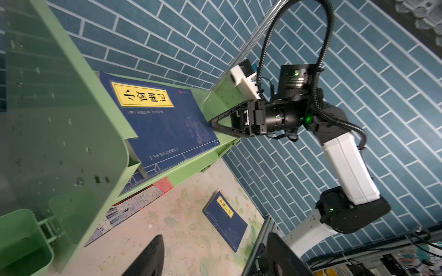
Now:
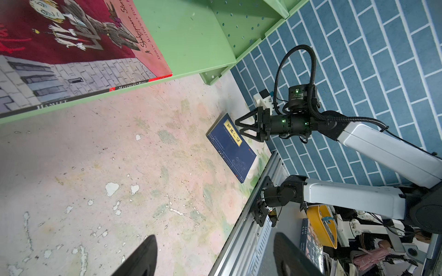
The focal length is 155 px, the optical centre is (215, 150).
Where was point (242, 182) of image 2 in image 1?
[235, 251]
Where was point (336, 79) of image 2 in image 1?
[298, 154]
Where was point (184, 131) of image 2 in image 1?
[183, 214]
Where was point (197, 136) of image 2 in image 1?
[194, 216]
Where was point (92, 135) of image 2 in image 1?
[122, 230]
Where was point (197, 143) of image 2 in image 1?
[193, 222]
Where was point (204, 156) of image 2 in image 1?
[200, 233]
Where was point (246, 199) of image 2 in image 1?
[241, 269]
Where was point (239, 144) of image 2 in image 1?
[231, 216]
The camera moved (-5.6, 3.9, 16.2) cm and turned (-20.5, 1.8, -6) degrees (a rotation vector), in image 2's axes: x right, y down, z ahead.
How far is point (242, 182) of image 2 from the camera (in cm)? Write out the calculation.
In image 1: (235, 251)
Lens distortion: small, but non-square pixels can throw off triangulation
Depth ≈ 50.1 cm
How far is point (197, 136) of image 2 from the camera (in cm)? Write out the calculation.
In image 1: (194, 216)
Lens distortion: small, but non-square pixels can throw off triangulation
Depth ≈ 42.4 cm
